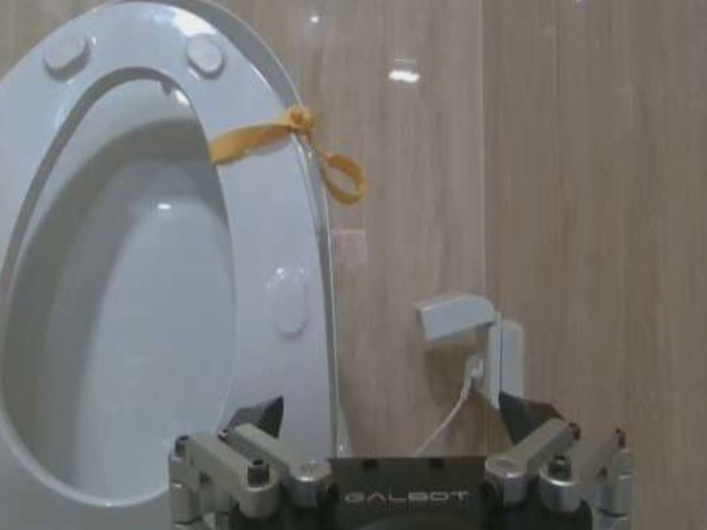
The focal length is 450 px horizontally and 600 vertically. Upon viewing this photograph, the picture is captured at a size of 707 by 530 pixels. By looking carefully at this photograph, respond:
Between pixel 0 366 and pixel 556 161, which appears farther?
pixel 556 161

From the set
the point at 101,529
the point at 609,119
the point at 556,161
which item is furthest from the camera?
the point at 556,161

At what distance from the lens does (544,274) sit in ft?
2.096

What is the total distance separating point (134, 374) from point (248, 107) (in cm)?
23.7

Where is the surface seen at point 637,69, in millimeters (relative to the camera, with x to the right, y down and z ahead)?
(290, -150, 444)

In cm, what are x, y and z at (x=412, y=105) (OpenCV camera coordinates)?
(10.9, -21.6, 81.3)

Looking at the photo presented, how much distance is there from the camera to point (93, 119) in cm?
45.8

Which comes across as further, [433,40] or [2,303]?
[433,40]

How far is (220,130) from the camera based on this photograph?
44.5 cm

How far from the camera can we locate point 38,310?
0.437 metres

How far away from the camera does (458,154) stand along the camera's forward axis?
2.658 ft

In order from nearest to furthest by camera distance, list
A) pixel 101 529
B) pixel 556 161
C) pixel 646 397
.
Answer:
pixel 101 529, pixel 646 397, pixel 556 161

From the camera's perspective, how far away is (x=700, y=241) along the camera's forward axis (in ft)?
1.206

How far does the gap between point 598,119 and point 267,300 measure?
40.5cm

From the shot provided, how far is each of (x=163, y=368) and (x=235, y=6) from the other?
0.532 meters

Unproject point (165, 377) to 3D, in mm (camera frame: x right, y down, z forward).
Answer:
(-195, 87, 476)

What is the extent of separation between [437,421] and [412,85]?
454 mm

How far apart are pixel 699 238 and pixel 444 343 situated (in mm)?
462

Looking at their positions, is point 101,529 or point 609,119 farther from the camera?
point 609,119

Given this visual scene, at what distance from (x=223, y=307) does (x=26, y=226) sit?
18.2 cm

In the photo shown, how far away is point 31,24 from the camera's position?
77.0cm

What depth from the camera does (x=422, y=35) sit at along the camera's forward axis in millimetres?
824

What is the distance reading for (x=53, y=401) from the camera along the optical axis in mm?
445
